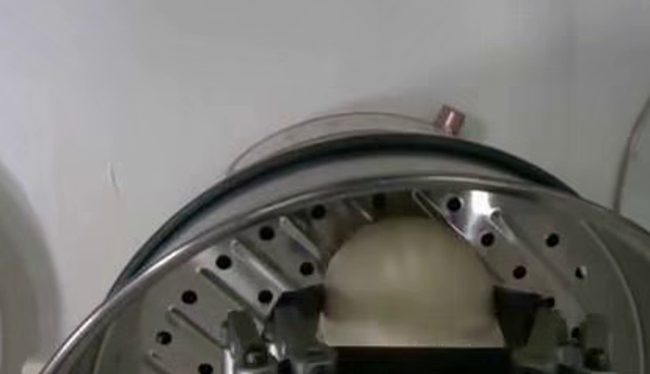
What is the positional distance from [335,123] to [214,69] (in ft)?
0.291

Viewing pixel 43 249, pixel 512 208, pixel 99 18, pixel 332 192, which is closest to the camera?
pixel 332 192

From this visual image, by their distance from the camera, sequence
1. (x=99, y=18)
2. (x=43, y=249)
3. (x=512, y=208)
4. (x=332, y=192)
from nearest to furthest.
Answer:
(x=332, y=192), (x=512, y=208), (x=99, y=18), (x=43, y=249)

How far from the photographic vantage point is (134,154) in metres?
0.368

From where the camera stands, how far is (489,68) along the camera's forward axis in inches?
14.22

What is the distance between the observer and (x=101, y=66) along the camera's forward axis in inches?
13.91

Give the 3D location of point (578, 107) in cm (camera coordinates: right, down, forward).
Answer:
(19.4, -6.0, 37.1)

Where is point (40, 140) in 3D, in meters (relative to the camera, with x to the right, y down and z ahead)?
(-0.188, -0.031, 0.364)

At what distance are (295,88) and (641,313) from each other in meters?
0.252

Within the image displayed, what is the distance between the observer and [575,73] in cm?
36.5

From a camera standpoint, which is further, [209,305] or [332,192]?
[209,305]

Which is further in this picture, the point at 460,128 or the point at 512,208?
the point at 460,128

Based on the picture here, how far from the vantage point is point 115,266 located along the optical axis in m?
0.387

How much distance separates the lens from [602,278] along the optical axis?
0.806 ft

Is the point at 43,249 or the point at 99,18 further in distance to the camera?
the point at 43,249

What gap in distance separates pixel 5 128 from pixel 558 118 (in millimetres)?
386

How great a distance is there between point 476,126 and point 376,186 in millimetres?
233

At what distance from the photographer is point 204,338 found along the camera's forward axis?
9.59 inches

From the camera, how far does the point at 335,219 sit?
0.232 metres

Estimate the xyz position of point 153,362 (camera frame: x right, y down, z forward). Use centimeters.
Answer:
(-7.7, 8.0, 24.6)

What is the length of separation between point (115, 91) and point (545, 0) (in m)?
0.306

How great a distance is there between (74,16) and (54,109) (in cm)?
6.2

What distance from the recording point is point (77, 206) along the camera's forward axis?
376mm
